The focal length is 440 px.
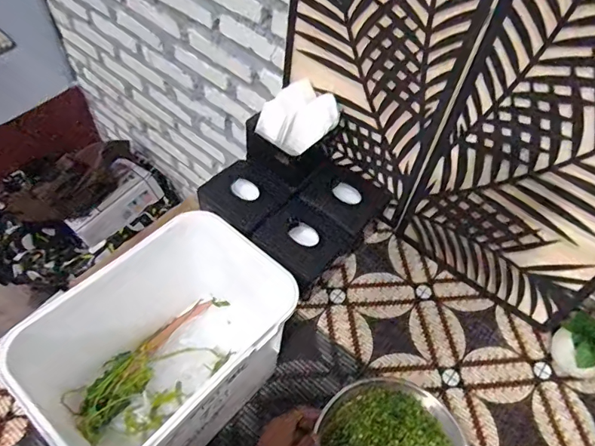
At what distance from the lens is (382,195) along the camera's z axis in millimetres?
808

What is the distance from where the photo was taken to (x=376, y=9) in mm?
615

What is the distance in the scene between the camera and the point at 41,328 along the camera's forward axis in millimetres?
488

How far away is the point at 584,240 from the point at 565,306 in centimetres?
11.3

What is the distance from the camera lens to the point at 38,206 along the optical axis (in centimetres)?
137.0

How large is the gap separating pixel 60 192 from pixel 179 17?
0.701m

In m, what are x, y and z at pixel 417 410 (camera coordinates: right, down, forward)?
(0.163, 0.254, 0.597)

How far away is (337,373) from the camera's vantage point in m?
0.663

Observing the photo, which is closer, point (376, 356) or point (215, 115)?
point (376, 356)

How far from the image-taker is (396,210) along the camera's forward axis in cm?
80.0

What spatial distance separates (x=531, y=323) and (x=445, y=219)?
22.4cm

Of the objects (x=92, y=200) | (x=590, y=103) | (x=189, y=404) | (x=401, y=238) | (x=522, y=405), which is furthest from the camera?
(x=92, y=200)

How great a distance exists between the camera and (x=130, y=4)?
1.087 m

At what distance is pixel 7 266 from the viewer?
1.392 metres

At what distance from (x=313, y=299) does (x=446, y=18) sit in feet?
1.474

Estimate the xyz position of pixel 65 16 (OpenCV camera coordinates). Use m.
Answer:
(-0.696, -0.621, 1.361)

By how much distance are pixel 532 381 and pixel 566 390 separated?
48 millimetres

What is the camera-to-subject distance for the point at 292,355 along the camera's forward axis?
666mm

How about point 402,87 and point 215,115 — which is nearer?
point 402,87

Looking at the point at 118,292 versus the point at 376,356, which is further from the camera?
the point at 376,356

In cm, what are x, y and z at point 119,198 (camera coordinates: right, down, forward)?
(-56.6, -7.8, 143.6)

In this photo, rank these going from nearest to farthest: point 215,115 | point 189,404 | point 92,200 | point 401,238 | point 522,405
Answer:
1. point 189,404
2. point 522,405
3. point 401,238
4. point 215,115
5. point 92,200

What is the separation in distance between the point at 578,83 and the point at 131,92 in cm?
118.5
